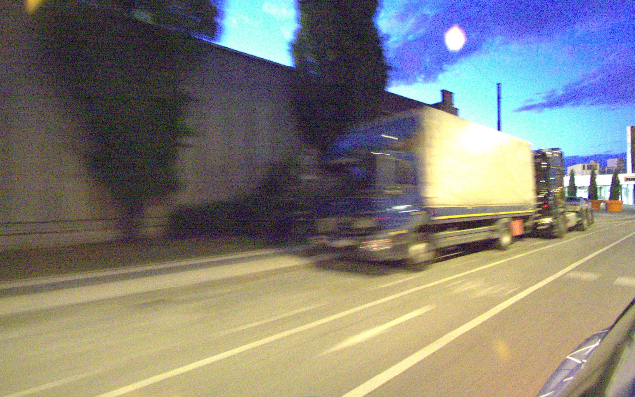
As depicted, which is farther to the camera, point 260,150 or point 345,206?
point 260,150

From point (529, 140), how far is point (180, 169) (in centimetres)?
1325

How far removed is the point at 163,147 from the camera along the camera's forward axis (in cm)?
1082

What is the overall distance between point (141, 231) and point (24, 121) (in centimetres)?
485

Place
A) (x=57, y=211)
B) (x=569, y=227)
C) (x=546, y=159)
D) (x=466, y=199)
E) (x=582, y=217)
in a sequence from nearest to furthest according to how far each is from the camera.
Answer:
(x=466, y=199) < (x=57, y=211) < (x=546, y=159) < (x=569, y=227) < (x=582, y=217)

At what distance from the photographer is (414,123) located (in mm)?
7356

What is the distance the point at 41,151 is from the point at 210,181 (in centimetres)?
562

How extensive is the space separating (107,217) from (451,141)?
11433 mm

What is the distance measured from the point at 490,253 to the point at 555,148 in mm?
7199

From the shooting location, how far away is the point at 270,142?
52.5 ft

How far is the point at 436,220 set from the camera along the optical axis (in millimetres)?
7451

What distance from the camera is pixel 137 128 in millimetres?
10265

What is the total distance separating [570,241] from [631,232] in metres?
5.02

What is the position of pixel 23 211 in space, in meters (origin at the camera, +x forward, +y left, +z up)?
(10.24, 9.04, -0.51)

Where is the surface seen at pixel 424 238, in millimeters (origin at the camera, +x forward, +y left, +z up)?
(7299, -2479, -940)

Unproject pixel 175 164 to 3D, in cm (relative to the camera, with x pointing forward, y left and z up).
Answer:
(1232, 516, 109)

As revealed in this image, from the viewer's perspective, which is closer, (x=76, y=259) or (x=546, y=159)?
(x=76, y=259)

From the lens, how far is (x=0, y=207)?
9.90 m

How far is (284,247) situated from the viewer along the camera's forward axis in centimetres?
1029

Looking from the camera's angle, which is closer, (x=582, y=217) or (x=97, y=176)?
(x=97, y=176)

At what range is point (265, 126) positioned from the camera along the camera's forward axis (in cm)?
1582

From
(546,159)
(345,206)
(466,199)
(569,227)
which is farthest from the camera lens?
(569,227)

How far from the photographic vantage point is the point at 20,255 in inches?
365
